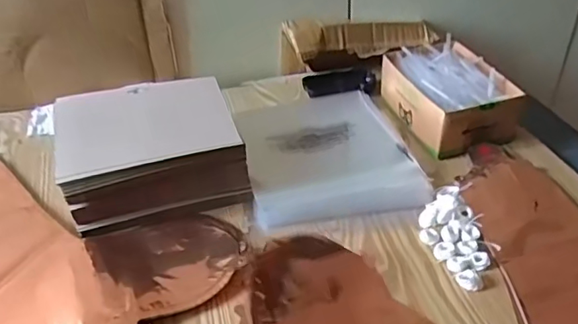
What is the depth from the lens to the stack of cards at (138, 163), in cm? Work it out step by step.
Opposite edges: (55, 178), (243, 142)
Physical span across the view ~ 23.1 cm
Span in the image = sqrt((243 - 55)**2 + (178 - 142)**2) = 191 px
Focal length ~ 530 px
Distance from the camera = focal length * physical span / span in the image = 530 * 23.1 / 191 = 64.1 cm
